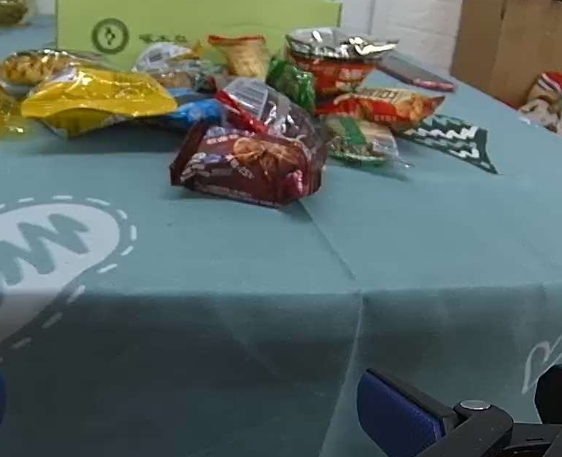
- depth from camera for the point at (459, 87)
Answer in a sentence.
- The distance between the lens and the point at (459, 87) is 71.7 centimeters.
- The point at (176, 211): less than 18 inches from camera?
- Yes
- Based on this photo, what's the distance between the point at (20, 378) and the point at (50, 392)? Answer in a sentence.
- The actual distance between the point at (20, 378) and the point at (50, 392) is close to 1.4 centimeters.
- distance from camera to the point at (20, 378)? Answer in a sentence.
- The camera is separated from the point at (20, 378) by 20.6 centimeters.
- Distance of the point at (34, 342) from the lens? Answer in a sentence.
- The point at (34, 342) lies at roughly 20.1 centimeters from the camera.
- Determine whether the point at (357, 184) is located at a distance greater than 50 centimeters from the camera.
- No
